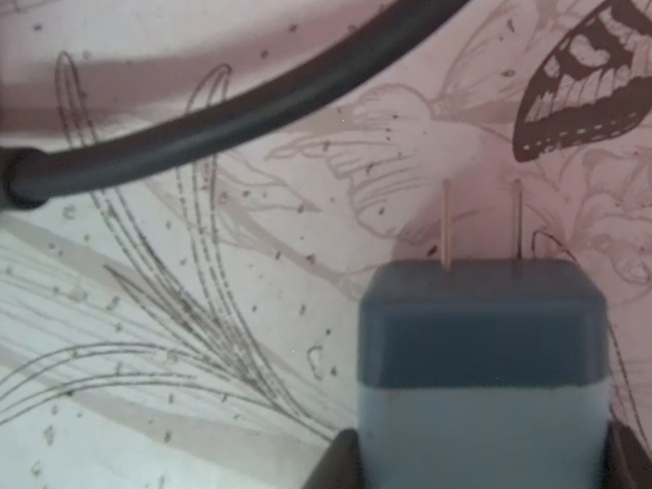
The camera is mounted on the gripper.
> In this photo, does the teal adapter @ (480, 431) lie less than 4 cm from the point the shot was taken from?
no
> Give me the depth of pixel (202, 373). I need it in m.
0.13 m
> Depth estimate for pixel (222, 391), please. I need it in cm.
13 cm
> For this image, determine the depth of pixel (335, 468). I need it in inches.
4 in
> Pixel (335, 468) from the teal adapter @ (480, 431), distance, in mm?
23 mm
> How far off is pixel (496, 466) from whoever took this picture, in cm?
9 cm
